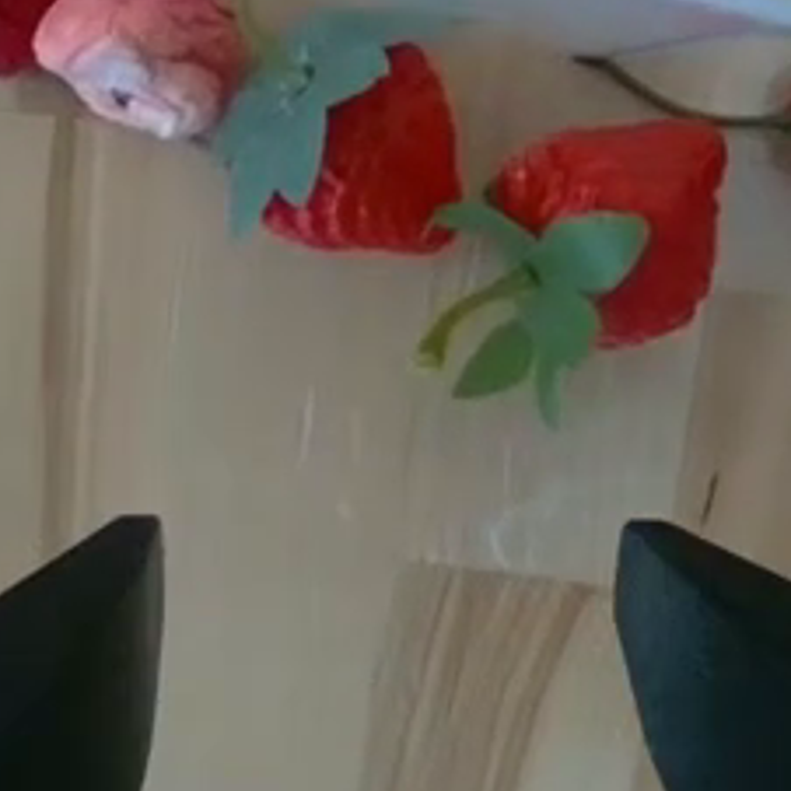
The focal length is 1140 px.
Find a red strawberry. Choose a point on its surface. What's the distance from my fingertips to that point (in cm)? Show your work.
Where the fingertips would meet: pixel (395, 566), depth ≈ 11.0 cm
Red strawberry: pixel (386, 187), depth ≈ 15.2 cm
Forward = object depth - fingertip depth = 15.2 - 11.0 = 4.2 cm
Right of the fingertips ≈ 0.3 cm
Down from the fingertips ≈ -4.3 cm
Total distance = √(forward² + right² + down²) = √(4.2² + 0.3² + (-4.3)²) = 6.0 cm
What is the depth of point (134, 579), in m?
0.091
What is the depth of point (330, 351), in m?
0.180
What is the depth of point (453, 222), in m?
0.161
